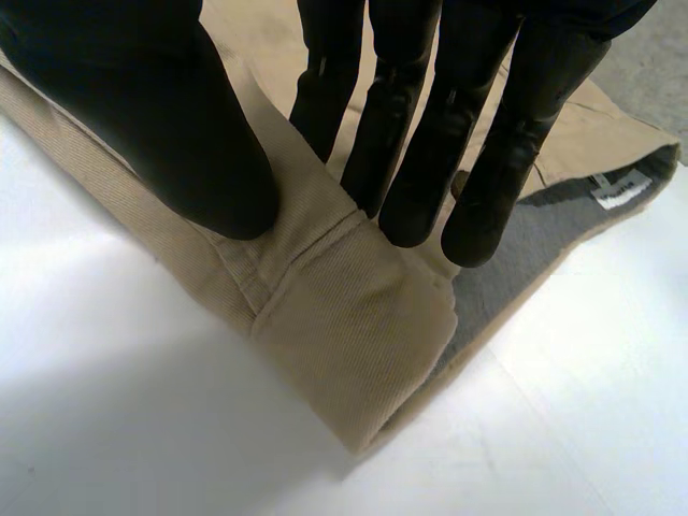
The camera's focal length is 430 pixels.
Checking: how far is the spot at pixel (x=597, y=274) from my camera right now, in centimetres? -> About 23.2 centimetres.
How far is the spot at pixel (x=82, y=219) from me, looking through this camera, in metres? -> About 0.124 metres.
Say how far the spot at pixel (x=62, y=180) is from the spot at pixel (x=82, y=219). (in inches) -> About 0.7 inches.
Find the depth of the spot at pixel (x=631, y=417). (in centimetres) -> About 17.0 centimetres.
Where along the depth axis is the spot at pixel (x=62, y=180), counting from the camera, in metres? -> About 0.129 metres.
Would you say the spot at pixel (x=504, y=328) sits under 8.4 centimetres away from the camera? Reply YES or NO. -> NO.
